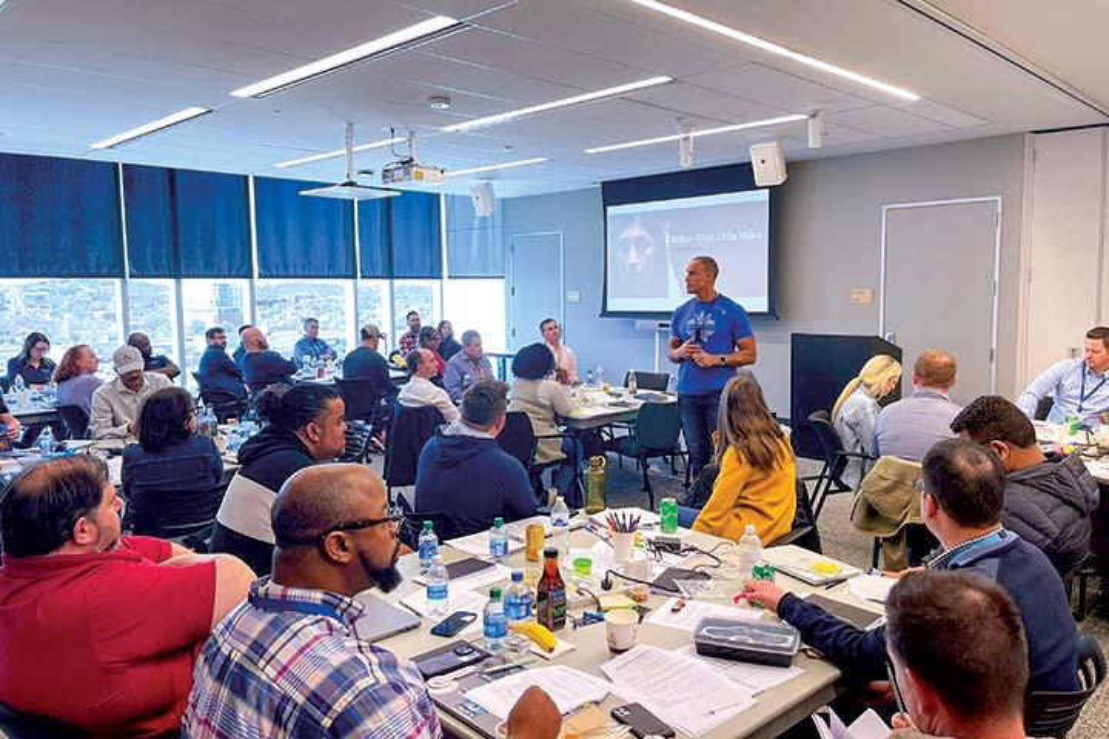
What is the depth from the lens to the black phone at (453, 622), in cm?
226.2
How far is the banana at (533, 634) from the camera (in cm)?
214.8
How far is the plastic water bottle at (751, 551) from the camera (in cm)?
265.8
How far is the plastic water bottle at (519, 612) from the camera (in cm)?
232.1
